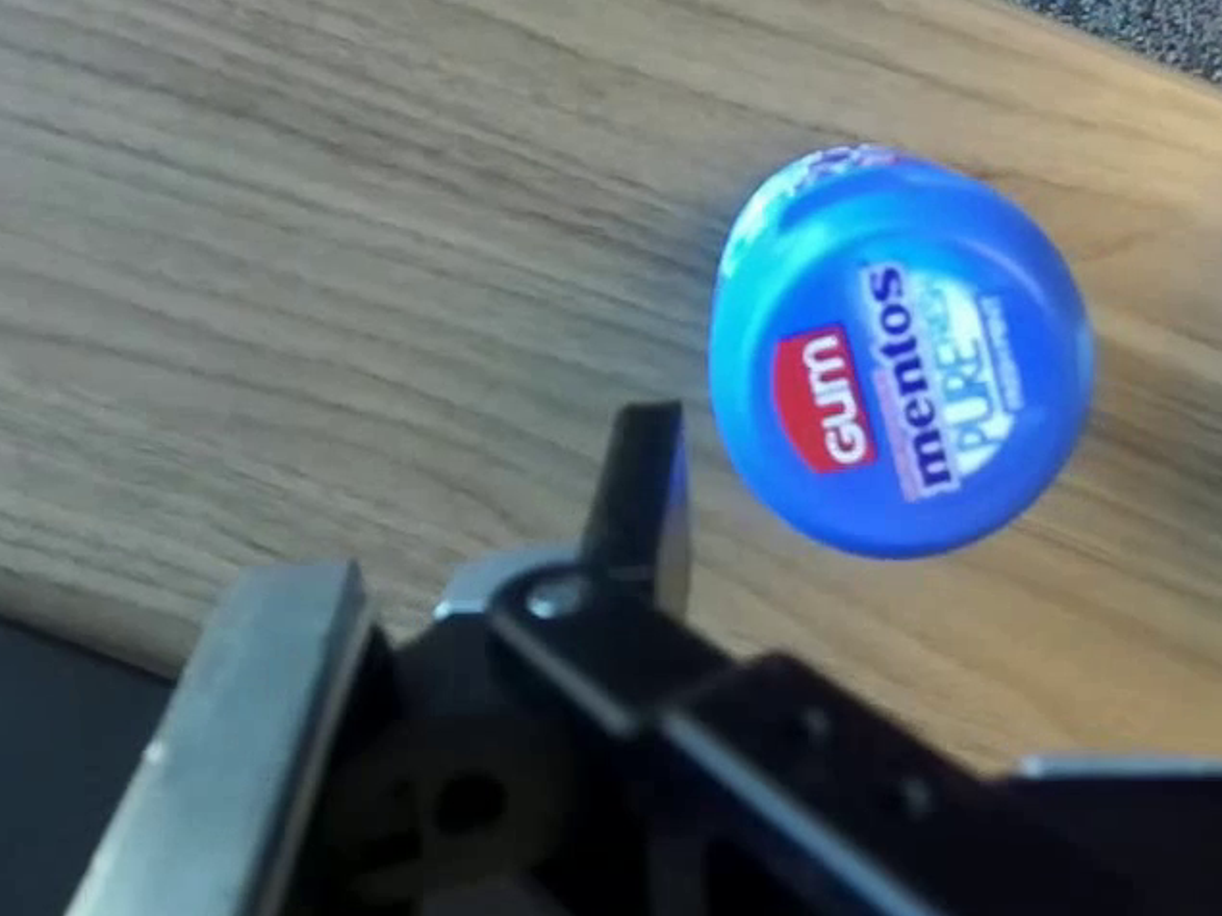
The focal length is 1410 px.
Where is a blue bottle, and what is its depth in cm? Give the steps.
Position in the image: (905, 355)
Endpoints: (715, 296), (1082, 424)
Size in pixels = √((1082 - 715)² + (424 - 296)²) = 389 px
Real size ≈ 5.2 cm
Distance = focal length × real size / size in pixels = 1410 × 5.2 / 389 = 18.8 cm
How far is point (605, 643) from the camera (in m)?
0.109
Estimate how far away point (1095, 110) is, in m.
0.289
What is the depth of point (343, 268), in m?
0.290
